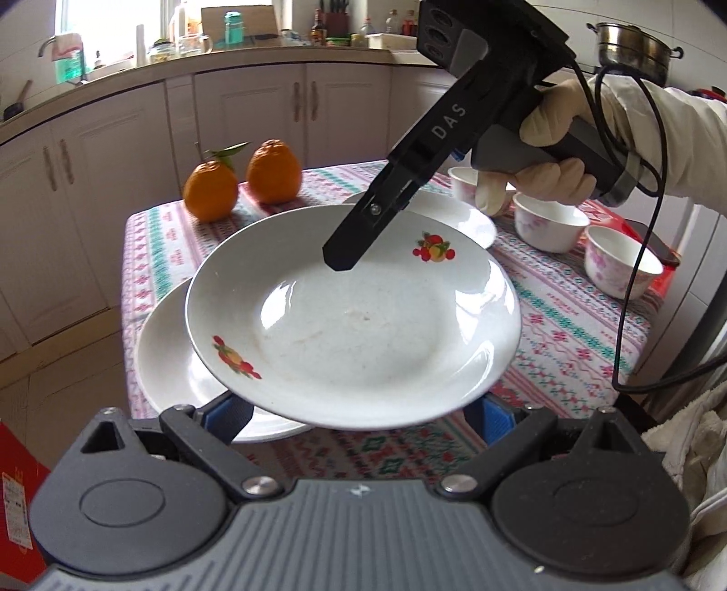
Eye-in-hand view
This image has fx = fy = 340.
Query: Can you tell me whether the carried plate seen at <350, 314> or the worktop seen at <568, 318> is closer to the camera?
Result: The carried plate.
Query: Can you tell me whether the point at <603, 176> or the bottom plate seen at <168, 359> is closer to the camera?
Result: The point at <603, 176>.
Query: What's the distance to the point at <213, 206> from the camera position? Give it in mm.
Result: 393 mm.
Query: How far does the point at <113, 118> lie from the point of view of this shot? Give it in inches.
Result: 25.7 in.
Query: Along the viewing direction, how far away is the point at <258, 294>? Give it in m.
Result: 0.187 m.
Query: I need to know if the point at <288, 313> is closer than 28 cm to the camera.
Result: Yes.
